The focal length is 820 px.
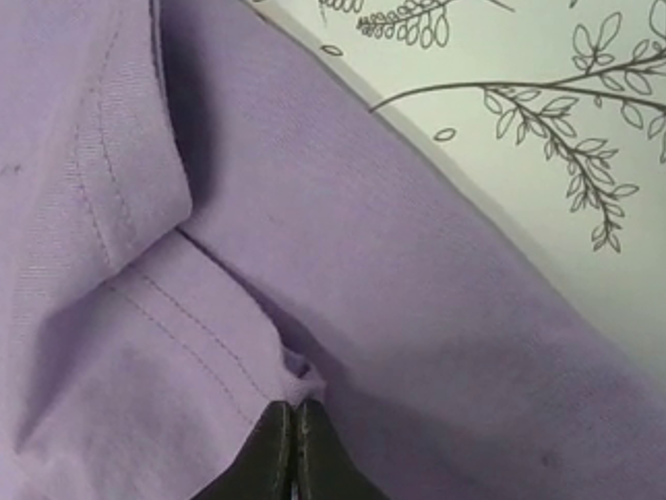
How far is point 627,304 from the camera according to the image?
127 mm

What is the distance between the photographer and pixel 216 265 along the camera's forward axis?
167mm

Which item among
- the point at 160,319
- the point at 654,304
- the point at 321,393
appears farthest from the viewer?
the point at 160,319

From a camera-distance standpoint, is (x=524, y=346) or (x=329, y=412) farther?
(x=329, y=412)

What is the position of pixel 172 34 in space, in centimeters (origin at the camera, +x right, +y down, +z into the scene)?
(-3.4, -4.5, 17.2)

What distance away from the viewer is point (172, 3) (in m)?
0.173

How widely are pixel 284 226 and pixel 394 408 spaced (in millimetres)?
41

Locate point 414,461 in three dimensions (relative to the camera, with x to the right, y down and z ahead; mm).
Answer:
(14, 38, 142)

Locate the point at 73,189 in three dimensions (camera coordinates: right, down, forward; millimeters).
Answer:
(-53, -12, 165)

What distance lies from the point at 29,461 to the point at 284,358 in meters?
0.087

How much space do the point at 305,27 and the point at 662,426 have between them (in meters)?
0.098

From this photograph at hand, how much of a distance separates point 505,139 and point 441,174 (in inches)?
0.49

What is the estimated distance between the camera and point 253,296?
0.163 meters

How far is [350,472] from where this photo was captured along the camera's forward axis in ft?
0.345

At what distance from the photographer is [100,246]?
6.51 inches

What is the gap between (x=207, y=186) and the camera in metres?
0.167

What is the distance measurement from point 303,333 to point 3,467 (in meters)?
0.110

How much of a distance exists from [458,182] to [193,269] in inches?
2.33

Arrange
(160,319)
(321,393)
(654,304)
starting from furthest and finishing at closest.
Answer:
(160,319) > (321,393) > (654,304)

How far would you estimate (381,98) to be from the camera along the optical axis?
0.501ft

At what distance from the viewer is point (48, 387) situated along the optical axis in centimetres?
18.7

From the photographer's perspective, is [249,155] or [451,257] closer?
[451,257]

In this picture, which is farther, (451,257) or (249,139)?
(249,139)
